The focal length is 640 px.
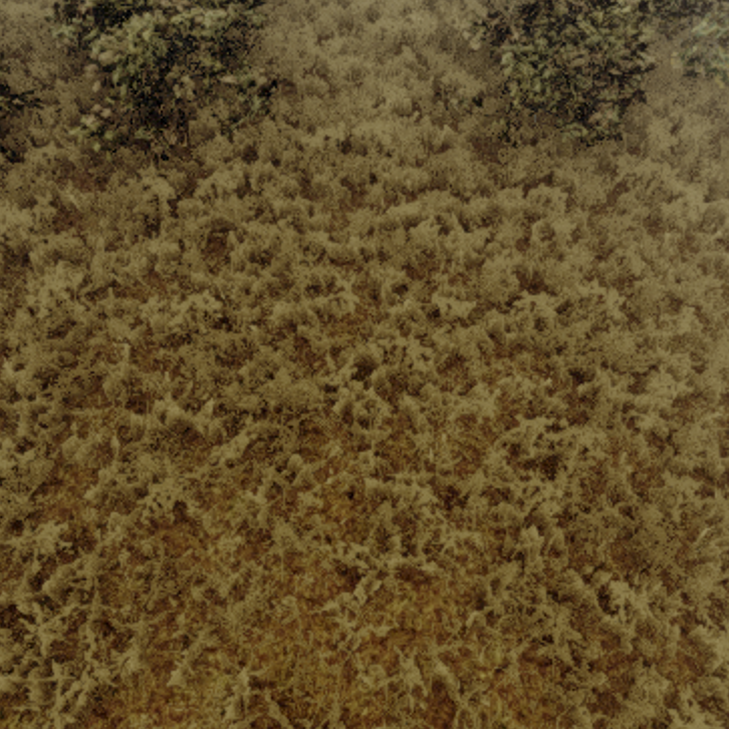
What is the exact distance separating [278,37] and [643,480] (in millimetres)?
8372

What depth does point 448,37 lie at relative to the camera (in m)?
10.2

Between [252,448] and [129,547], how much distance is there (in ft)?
4.64

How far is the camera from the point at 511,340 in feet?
25.9

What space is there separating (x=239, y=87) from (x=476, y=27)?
357cm

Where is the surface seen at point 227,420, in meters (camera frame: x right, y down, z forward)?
(-1.43, 0.55, 7.25)

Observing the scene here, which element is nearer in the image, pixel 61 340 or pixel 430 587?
pixel 430 587

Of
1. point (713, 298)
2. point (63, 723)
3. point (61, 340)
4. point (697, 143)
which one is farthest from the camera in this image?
point (697, 143)

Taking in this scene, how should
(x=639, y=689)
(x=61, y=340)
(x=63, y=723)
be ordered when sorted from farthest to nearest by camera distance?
(x=61, y=340)
(x=639, y=689)
(x=63, y=723)

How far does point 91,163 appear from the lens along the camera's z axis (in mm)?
8744

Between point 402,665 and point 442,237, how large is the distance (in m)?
4.91

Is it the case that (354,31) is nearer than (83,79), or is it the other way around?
(83,79)

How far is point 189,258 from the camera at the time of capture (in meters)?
7.73

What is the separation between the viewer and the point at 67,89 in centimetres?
893

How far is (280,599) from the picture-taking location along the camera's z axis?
260 inches

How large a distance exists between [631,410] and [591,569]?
1.90m

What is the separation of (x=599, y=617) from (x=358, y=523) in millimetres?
2608

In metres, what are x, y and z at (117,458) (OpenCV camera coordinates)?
(-2.44, 0.89, 6.97)

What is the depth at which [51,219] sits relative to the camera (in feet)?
26.5

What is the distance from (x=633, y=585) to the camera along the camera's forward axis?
22.1 feet

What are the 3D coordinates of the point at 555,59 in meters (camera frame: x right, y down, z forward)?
(2.59, -4.15, 8.03)

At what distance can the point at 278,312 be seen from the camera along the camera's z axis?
25.2ft

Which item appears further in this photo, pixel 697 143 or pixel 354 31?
pixel 354 31
